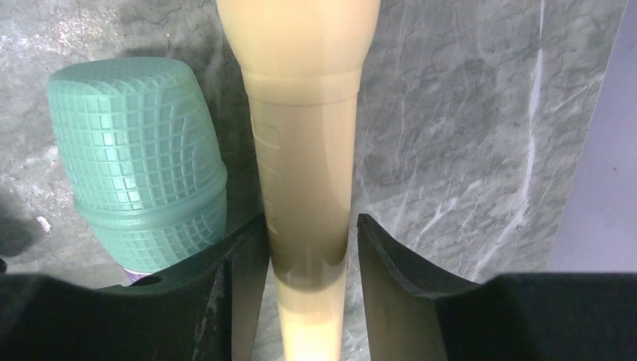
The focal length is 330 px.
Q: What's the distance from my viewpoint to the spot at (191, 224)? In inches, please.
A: 3.9 inches.
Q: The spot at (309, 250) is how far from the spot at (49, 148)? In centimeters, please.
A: 10.1 centimeters.
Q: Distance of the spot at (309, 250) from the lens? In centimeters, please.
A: 12.2 centimeters.
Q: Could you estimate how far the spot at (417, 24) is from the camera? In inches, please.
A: 5.0 inches.
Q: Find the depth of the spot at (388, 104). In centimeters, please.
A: 14.0 centimeters.
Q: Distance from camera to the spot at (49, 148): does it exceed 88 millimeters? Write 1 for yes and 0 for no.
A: 1
